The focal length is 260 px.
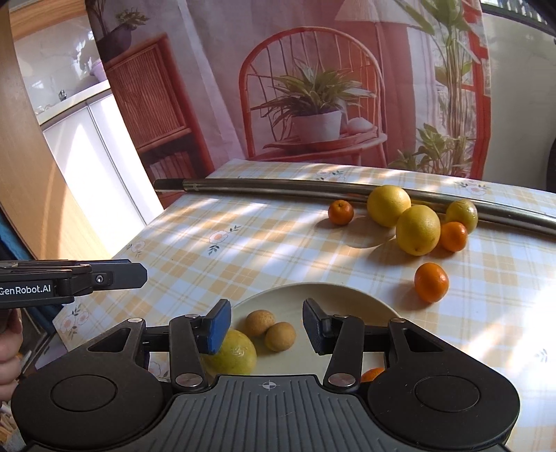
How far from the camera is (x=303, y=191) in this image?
40.9 centimetres

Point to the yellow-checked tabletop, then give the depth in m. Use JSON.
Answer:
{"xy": [243, 250], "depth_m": 0.353}

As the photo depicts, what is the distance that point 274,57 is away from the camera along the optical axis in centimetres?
53.1

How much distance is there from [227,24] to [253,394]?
710mm

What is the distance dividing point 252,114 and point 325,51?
0.857ft

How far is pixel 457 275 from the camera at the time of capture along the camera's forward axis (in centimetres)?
22.7

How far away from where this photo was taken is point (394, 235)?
0.992 ft

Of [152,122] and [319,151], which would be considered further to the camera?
[319,151]

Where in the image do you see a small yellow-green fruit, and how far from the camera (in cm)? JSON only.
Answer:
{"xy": [461, 216], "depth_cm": 24.6}

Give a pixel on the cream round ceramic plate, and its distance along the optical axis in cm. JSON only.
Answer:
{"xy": [347, 292], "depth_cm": 22.6}

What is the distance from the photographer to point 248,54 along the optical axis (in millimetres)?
521

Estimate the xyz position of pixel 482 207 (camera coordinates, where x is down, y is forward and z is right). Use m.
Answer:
(-0.048, 0.259, 0.294)

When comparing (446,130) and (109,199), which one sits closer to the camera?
(446,130)

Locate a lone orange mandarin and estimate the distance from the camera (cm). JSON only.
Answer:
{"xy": [431, 282], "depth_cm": 20.6}

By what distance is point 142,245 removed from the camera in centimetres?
43.0

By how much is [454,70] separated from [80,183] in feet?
4.919

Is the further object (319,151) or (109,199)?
(109,199)

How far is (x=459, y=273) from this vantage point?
229mm

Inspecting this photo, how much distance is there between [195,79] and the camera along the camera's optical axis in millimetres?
549

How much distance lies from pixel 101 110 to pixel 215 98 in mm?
763

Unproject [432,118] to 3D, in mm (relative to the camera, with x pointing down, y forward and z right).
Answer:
(-394, 630, 528)

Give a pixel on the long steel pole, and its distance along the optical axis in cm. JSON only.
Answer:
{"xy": [278, 185], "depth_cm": 43.0}

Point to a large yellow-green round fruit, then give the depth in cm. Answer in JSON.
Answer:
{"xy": [232, 354], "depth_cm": 19.4}
